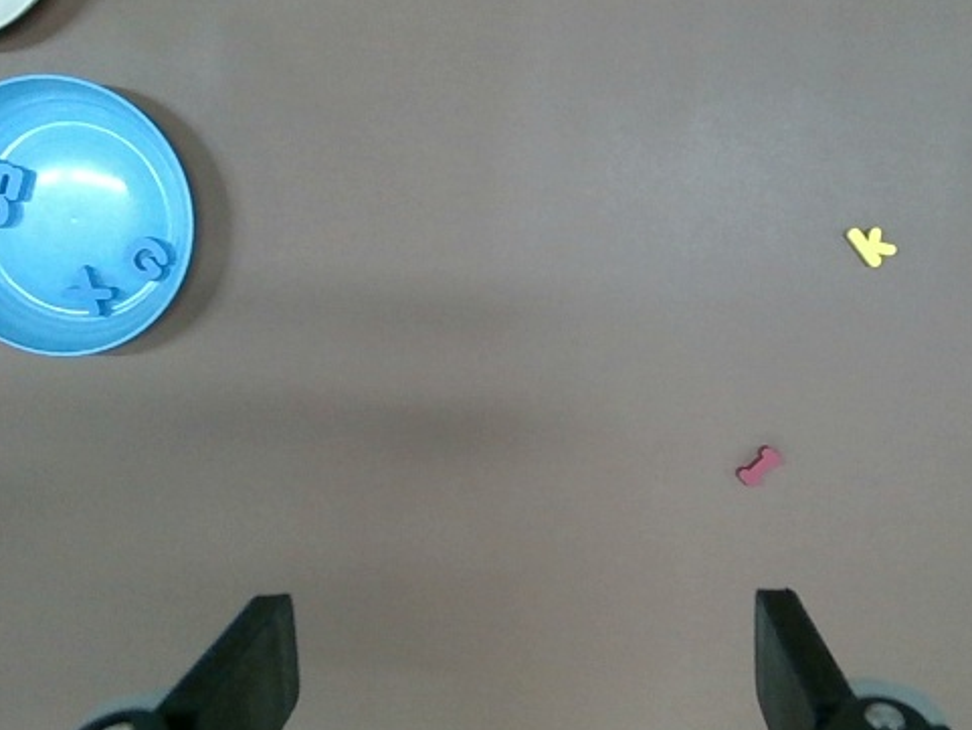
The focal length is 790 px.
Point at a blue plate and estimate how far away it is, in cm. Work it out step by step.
Pixel: (59, 199)
Opposite edges: (60, 77), (60, 354)
Size in the image = 354 - 77 = 277 px
Physical size ≈ 19.7 cm
Depth = focal length * physical size / size in the image = 790 * 19.7 / 277 = 56.2 cm
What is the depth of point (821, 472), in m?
0.59
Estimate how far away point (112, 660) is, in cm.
61.6
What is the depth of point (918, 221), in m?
0.57
